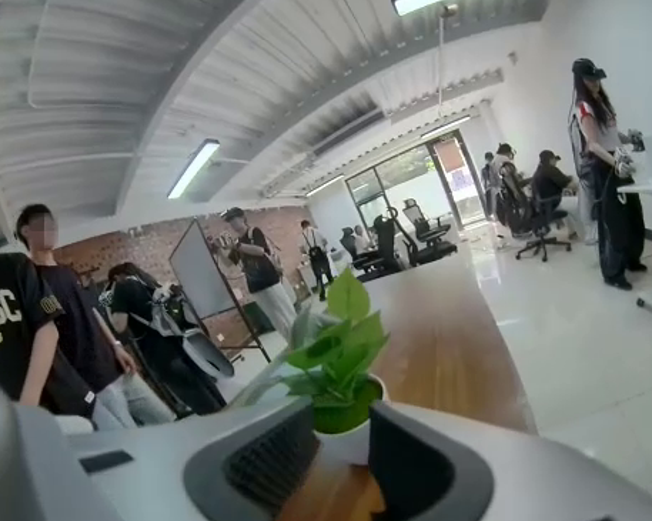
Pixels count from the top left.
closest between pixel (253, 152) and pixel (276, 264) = pixel (276, 264)
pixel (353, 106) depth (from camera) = 10.9 ft
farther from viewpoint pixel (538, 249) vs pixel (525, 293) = pixel (538, 249)
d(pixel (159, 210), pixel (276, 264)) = 8.2 ft
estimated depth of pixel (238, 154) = 11.1 ft
